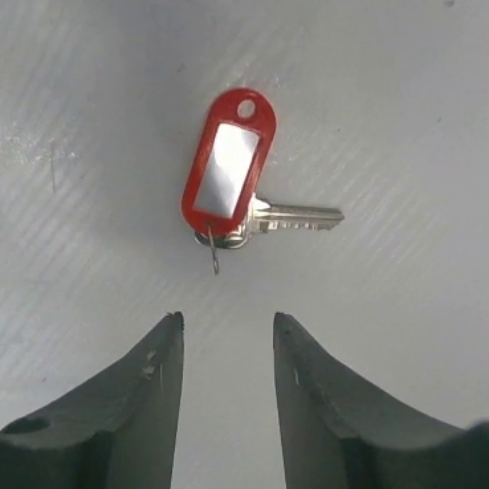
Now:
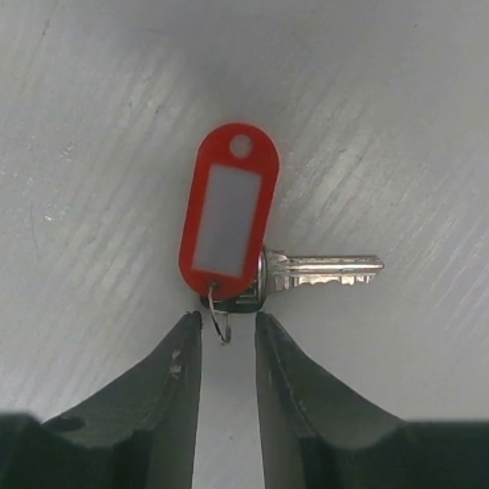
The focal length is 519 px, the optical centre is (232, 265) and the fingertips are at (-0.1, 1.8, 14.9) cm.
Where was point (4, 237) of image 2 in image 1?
[23, 169]
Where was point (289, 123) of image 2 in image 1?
[288, 94]
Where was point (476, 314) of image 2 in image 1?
[405, 260]
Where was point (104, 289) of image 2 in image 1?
[111, 220]
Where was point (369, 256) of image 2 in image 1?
[334, 209]
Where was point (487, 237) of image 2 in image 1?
[421, 202]
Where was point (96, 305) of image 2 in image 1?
[102, 234]
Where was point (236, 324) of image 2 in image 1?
[223, 257]
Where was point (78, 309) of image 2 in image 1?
[85, 237]
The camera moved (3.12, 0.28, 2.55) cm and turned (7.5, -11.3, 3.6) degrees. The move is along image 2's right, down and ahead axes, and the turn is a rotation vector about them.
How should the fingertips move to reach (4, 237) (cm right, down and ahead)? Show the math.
Same point in image 1: (23, 169)
Lens distortion: small
Without the rotation = (23, 169) rotated by (-7.5, 11.3, -3.6) degrees = (133, 251)
Parallax in x = 133 − 4 = 129 px
Pixels from centre = 133 − 232 = -99 px
Depth = (focal length × move right − pixels from centre × move ahead) ÷ parallax = (519 × 3.12 − (-99) × 2.55) ÷ 129 = (1619.28 − (-252.45)) ÷ 129 = 1871.73 ÷ 129 = 14.5 cm
Right of the camera = (x − centre x) × depth ÷ focal length = (4 − 232) × 14.5 ÷ 519 = -6.4 cm
Down from the camera = (y − centre y) × depth ÷ focal length = (237 − 265) × 14.5 ÷ 519 = -0.8 cm
From the fingertips = (right, down, depth) − fingertips = (-6.4, -0.8, 14.5) − (-0.1, 1.8, 14.9) = (-6.3, -2.6, -0.4) cm
Between the fingers? no
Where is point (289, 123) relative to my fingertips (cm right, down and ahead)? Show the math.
Same point in image 1: (288, 94)
Lens distortion: small
Without the rotation = (288, 94) rotated by (-7.5, 11.3, -3.6) degrees = (382, 155)
Parallax in x = 382 − 289 = 93 px
Pixels from centre = 382 − 232 = 150 px
Depth = (focal length × move right − pixels from centre × move ahead) ÷ parallax = (519 × 3.12 − 150 × 2.55) ÷ 93 = (1619.28 − 382.5) ÷ 93 = 1236.78 ÷ 93 = 13.3 cm
Right of the camera = (x − centre x) × depth ÷ focal length = (289 − 232) × 13.3 ÷ 519 = 1.5 cm
Down from the camera = (y − centre y) × depth ÷ focal length = (123 − 265) × 13.3 ÷ 519 = -3.6 cm
From the fingertips = (right, down, depth) − fingertips = (1.5, -3.6, 13.3) − (-0.1, 1.8, 14.9) = (1.6, -5.4, -1.6) cm
Between the fingers? no
